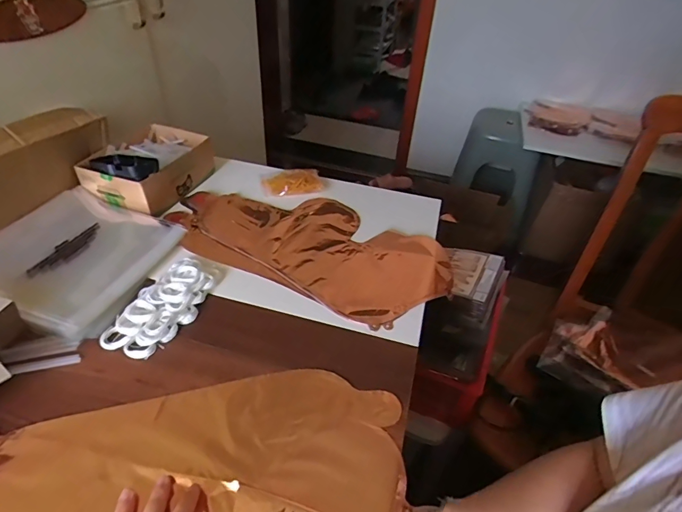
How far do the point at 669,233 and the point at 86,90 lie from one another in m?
1.22

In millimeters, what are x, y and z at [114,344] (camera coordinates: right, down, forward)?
(-258, 101, 457)

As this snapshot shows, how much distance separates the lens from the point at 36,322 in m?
0.46

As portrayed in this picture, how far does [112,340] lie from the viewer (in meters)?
0.46

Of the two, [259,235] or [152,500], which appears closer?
[152,500]

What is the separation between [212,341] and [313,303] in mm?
135

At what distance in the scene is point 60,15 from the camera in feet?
1.93

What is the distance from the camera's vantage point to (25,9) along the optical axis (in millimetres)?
538

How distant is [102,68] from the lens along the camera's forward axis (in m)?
0.74

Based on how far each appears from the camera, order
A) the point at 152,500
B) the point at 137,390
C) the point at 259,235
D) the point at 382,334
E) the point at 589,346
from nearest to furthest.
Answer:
the point at 152,500
the point at 137,390
the point at 382,334
the point at 259,235
the point at 589,346

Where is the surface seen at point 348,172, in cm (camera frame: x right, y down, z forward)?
(4.6, -53.2, 254.7)

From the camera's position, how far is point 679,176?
1.68 metres

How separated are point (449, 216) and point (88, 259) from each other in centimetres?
145.4

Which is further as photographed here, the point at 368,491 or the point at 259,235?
the point at 259,235

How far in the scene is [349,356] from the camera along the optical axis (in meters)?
0.47

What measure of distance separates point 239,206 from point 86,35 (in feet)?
1.37

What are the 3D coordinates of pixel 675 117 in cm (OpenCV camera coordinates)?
(62.9, -26.0, 75.3)

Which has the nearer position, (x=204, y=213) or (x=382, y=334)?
(x=382, y=334)

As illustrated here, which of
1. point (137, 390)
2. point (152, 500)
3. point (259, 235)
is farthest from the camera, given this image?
point (259, 235)

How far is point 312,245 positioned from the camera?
0.60 m

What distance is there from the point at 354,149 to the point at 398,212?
2.19 meters

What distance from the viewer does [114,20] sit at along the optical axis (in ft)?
2.33

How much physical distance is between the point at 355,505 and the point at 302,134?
8.873 feet
